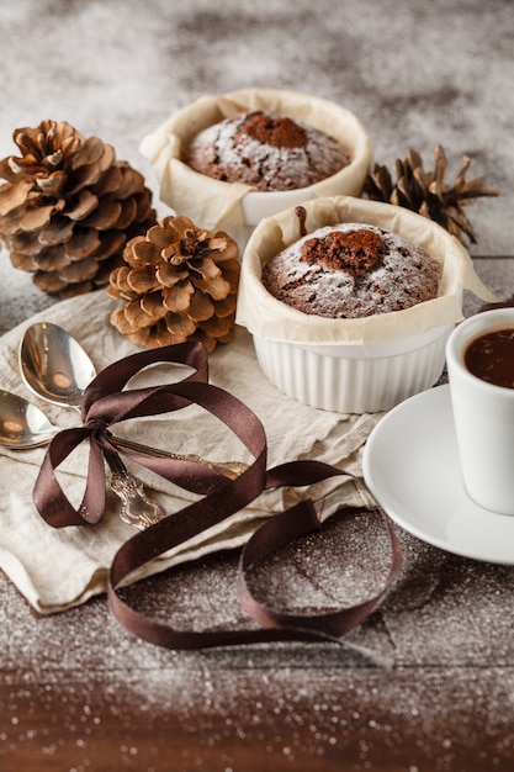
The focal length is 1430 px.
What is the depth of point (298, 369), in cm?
59.3
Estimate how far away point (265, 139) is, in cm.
67.3
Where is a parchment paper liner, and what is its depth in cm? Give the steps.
Position in the image: (351, 329)
Edge pixels: (240, 283), (475, 273)
Size in the image = sqrt((475 - 240)^2 + (283 - 273)^2) = 235 px
Physical size: about 9.8 cm
Depth = focal length * physical size / size in the image = 1430 * 9.8 / 235 = 59.6 cm
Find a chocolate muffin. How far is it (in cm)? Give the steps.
Position in the image: (351, 273)
Edge pixels: (263, 273), (440, 271)
Size in the image = sqrt((440 - 263)^2 + (273 - 271)^2) = 177 px
Physical size: about 7.4 cm
Depth = focal length * physical size / size in the image = 1430 * 7.4 / 177 = 59.8 cm
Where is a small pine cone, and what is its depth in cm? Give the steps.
Position in the image: (176, 286)
Edge pixels: (118, 329), (236, 243)
Size in the image = sqrt((236 - 118)^2 + (329 - 243)^2) = 146 px
Physical size: about 6.3 cm
Depth = focal length * physical size / size in the image = 1430 * 6.3 / 146 = 61.7 cm
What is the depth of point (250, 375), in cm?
62.0
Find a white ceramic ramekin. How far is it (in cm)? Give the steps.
Position in the image: (353, 344)
Edge pixels: (237, 322), (493, 297)
Size in the image = sqrt((493 - 237)^2 + (322 - 297)^2) = 257 px
Physical size: about 10.6 cm
Depth = focal length * physical size / size in the image = 1430 * 10.6 / 257 = 59.0 cm
